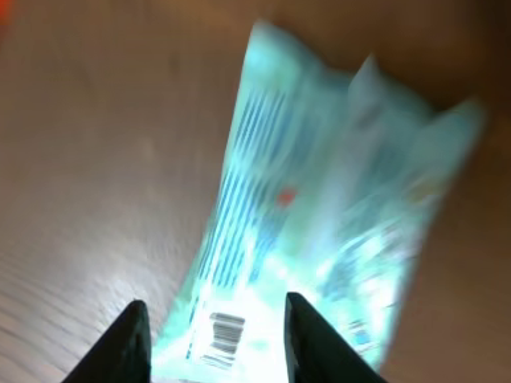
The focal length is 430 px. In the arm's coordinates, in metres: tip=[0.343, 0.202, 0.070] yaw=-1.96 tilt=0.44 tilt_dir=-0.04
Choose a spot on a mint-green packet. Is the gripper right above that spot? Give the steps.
Mint-green packet: at (344, 154)
Where the gripper would land: (237, 260)
Error right in the picture ~ 0.041 m
Error up in the picture ~ 0.043 m
Picture right, in the arm's axes = (cos(yaw), sin(yaw)) = (cos(-1.96), sin(-1.96)) = (-0.379, -0.925)
Picture up, in the arm's axes = (-sin(yaw), cos(yaw)) = (0.925, -0.379)
Move = error right * picture right + error up * picture up = 0.041 * (-0.379, -0.925) + 0.043 * (0.925, -0.379) = (0.024, -0.054) m
Goal = tip + move = (0.343, 0.202) + (0.024, -0.054) = (0.367, 0.148) m
Length of the move = sqrt(0.024**2 + (-0.054)**2) = 0.059 m
Lined up (within 0.02 m)? 0.059 >= 0.02, so no
